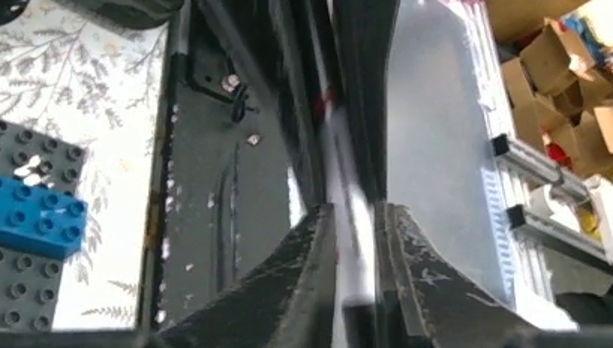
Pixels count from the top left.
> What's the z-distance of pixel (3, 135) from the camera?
Approximately 41.2 centimeters.
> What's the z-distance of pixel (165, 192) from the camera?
Approximately 49.2 centimeters.
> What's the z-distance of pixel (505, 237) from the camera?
Approximately 82.3 centimeters.
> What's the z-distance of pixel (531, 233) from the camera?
Approximately 85.1 centimeters.
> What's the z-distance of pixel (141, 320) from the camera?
Approximately 44.1 centimeters.
